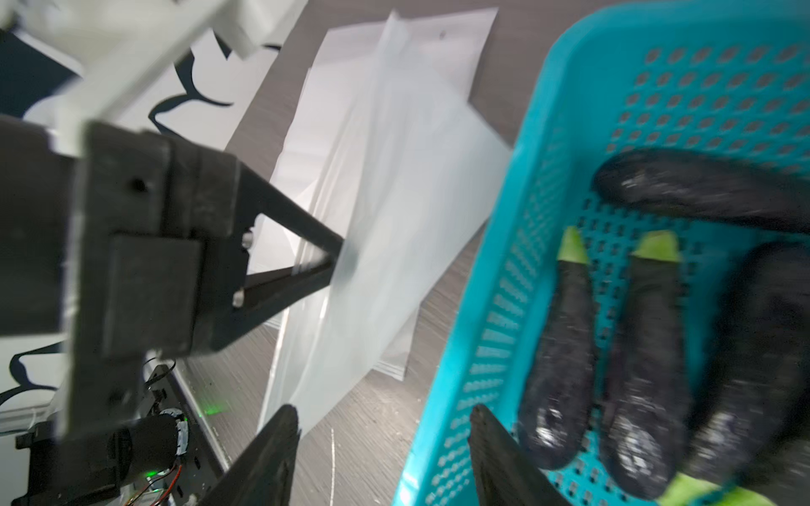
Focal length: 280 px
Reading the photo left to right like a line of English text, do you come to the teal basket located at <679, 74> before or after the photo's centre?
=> after
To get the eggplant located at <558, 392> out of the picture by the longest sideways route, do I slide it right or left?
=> left
